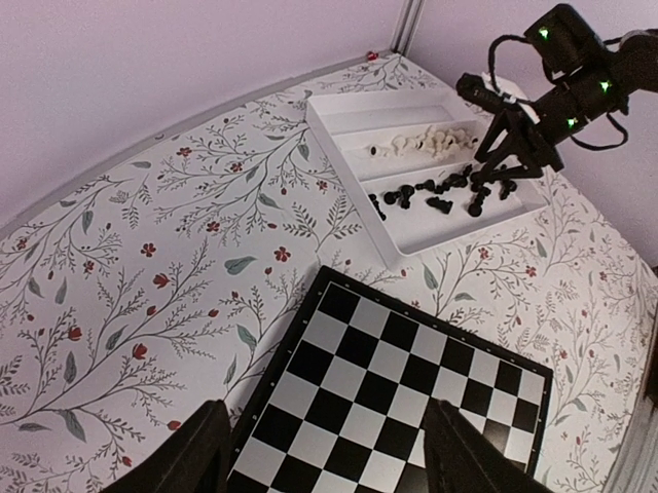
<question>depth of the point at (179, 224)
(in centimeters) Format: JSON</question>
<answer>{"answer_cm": 35.5}</answer>
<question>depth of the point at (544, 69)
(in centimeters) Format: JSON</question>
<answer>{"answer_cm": 31.5}</answer>
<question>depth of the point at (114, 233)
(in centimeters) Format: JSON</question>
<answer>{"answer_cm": 33.5}</answer>
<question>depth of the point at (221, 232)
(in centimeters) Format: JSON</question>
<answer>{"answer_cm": 35.8}</answer>
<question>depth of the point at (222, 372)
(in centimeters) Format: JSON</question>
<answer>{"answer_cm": 28.4}</answer>
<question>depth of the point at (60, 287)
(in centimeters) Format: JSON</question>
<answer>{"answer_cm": 29.1}</answer>
